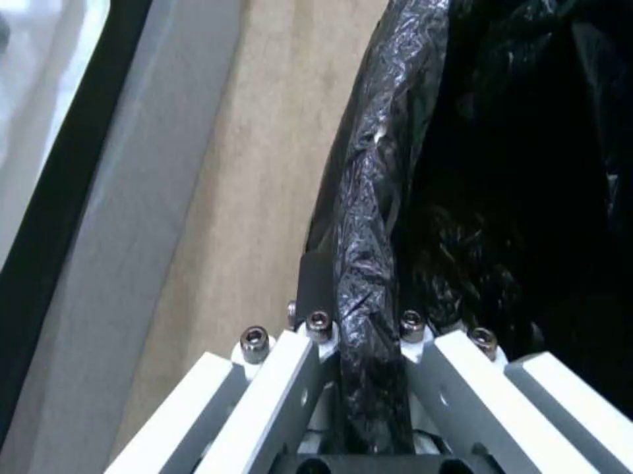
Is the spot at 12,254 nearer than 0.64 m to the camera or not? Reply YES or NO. YES
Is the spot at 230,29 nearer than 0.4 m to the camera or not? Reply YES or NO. NO
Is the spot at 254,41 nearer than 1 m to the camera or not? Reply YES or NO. YES
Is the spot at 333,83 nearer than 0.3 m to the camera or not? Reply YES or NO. NO
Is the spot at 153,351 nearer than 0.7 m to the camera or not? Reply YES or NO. YES
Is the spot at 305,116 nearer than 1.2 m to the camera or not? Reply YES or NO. YES
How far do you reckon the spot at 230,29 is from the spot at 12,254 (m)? 0.53 m
